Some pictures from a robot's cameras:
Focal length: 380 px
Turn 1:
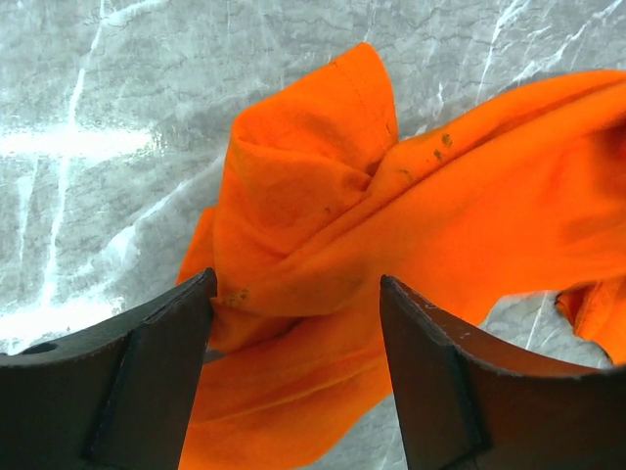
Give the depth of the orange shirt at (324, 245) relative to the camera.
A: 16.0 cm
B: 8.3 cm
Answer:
A
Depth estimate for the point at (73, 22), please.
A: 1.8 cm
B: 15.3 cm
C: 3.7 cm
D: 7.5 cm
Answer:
B
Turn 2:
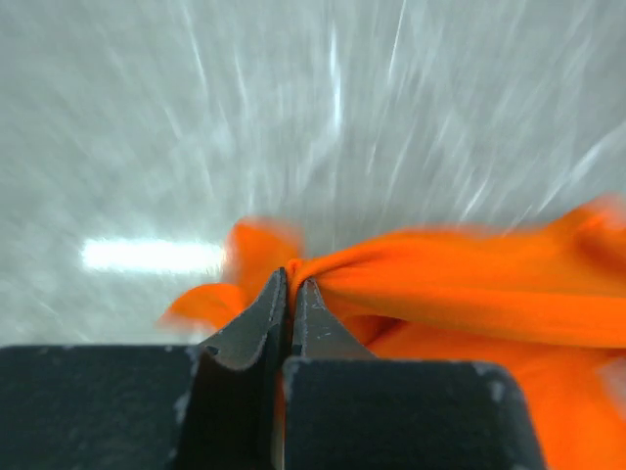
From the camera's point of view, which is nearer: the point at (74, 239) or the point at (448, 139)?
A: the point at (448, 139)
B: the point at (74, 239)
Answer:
B
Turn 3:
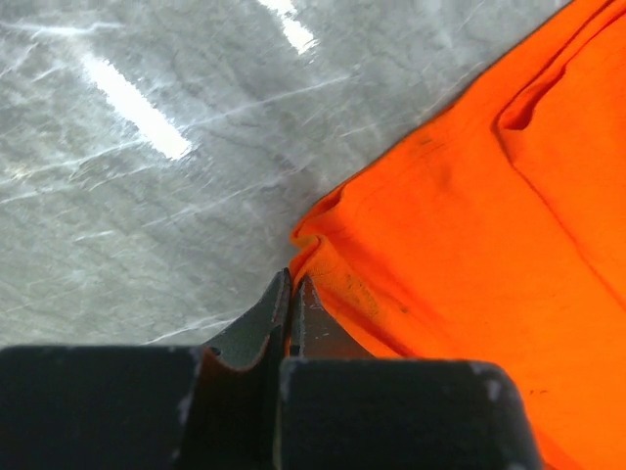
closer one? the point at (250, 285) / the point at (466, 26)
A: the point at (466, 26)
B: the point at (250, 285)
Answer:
A
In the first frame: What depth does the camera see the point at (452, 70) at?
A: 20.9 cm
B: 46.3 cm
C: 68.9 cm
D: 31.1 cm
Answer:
A
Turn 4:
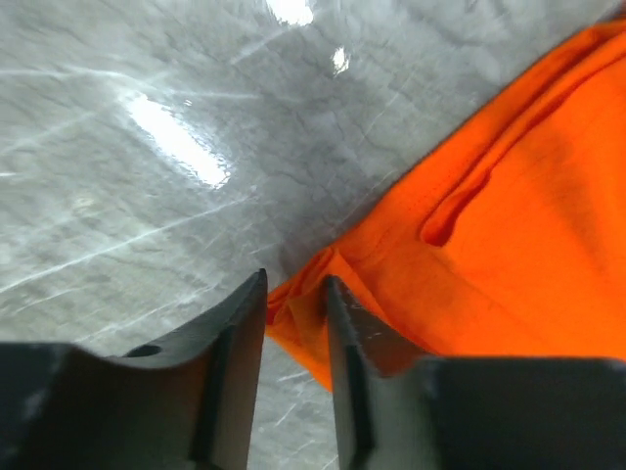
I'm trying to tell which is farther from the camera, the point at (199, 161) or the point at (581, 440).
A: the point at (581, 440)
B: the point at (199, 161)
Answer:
B
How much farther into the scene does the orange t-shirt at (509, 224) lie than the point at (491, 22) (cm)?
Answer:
2.9 cm
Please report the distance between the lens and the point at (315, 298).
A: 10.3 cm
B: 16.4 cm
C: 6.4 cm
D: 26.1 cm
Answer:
B
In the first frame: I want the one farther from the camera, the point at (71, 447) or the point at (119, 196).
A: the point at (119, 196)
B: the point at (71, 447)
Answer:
A
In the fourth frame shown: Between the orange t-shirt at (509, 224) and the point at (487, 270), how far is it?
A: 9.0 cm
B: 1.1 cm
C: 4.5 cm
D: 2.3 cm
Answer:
D
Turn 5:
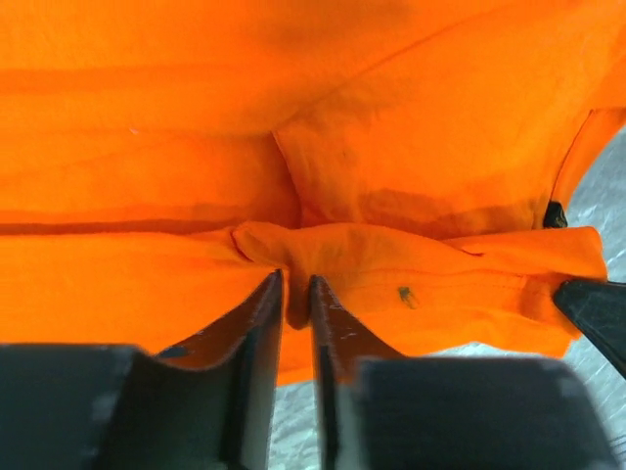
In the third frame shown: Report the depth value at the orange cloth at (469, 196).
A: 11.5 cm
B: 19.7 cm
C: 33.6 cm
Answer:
B
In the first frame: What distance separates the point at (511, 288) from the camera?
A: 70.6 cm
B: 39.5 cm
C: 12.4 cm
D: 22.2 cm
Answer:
D
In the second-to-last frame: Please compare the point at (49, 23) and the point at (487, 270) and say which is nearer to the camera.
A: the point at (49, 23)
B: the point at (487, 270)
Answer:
A
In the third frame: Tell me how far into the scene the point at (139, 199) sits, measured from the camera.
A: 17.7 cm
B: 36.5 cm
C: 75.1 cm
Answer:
A
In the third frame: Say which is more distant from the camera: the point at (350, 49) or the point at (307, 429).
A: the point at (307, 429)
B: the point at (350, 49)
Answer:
B
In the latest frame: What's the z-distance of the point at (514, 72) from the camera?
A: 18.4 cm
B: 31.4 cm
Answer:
A
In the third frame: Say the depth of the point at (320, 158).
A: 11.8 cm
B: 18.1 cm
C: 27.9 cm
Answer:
B
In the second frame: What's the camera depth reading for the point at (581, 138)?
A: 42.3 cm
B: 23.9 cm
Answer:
A
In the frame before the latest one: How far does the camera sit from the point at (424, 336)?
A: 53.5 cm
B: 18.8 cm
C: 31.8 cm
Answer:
B
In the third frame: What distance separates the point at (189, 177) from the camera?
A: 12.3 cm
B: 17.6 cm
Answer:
B
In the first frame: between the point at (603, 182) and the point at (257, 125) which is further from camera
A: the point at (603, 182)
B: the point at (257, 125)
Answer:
A
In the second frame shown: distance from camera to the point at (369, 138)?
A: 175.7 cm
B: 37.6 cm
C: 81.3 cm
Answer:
B
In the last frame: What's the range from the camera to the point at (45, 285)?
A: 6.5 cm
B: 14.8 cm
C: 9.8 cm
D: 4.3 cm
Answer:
B
